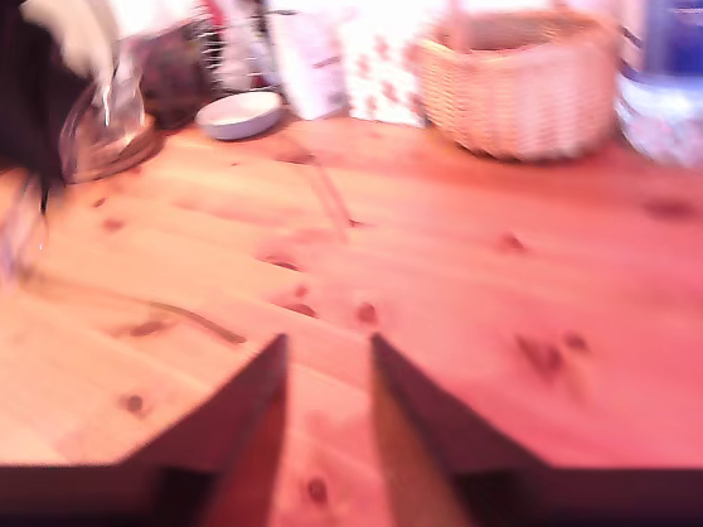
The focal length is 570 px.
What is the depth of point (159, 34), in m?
0.93
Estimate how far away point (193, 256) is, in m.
0.57
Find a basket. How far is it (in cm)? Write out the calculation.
Position in the image: (519, 83)
Opposite edges: (421, 43), (617, 43)
Size in the image = 617 − 421 = 196 px
Physical size ≈ 19.4 cm
Distance from the camera = focal length × physical size ÷ size in the image = 570 × 19.4 ÷ 196 = 56.4 cm
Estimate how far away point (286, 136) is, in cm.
79.7
